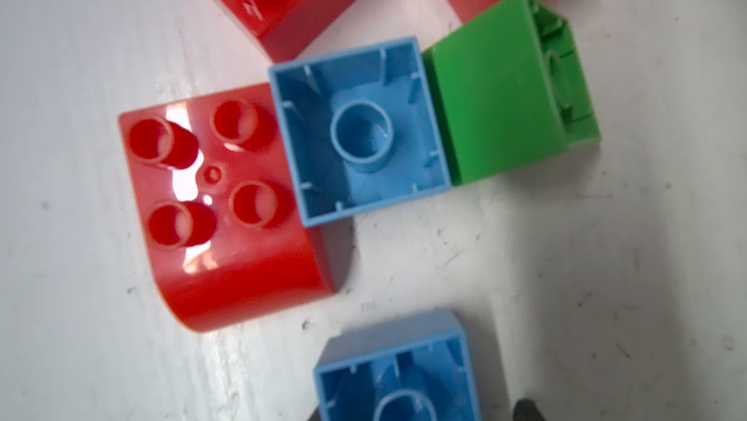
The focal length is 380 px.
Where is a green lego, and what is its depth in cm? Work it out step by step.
Pixel: (503, 68)
Edges: (484, 12), (528, 163)
Span in pixels = √((528 − 484)² + (163 − 12)²) = 157 px
Physical span ≈ 3.2 cm
Distance from the camera = focal length × physical span / span in pixels = 380 × 3.2 / 157 = 7.7 cm
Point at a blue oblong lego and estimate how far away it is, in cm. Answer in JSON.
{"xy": [361, 134], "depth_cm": 8.8}
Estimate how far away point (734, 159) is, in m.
0.114
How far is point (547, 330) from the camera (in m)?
0.105
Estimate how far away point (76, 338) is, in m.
0.091
